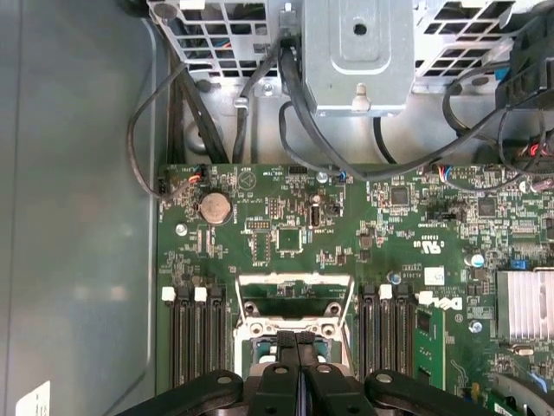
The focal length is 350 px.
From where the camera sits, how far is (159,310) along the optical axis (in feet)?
0.747

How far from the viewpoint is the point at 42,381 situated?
0.124 m

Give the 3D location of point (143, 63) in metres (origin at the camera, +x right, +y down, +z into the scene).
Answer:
(-0.083, -0.093, 0.214)

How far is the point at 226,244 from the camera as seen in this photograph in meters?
0.230

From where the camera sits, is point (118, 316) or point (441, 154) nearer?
point (118, 316)

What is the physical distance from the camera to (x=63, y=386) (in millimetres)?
136

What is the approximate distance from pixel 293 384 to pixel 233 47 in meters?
0.181

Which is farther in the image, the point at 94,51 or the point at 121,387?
the point at 121,387

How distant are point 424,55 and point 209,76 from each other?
0.461 feet

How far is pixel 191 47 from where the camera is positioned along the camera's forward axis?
0.201m

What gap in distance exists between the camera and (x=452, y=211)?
22.8cm

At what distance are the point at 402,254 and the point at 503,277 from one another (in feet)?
0.212

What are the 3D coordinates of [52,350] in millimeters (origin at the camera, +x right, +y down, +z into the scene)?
(-85, 53, 129)

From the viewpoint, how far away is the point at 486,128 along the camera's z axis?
0.744 feet

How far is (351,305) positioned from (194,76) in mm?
190

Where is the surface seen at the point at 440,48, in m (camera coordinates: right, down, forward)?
(0.098, -0.096, 0.201)

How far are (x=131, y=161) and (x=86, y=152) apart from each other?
41 mm

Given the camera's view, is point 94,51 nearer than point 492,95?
Yes

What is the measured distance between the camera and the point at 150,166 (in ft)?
0.734

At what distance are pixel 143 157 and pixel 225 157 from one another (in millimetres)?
57

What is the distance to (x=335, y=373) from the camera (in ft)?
0.364

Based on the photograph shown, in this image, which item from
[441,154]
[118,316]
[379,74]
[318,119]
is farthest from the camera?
[318,119]

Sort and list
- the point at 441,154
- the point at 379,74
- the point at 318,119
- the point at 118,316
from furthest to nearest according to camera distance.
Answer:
the point at 318,119 > the point at 441,154 > the point at 118,316 > the point at 379,74
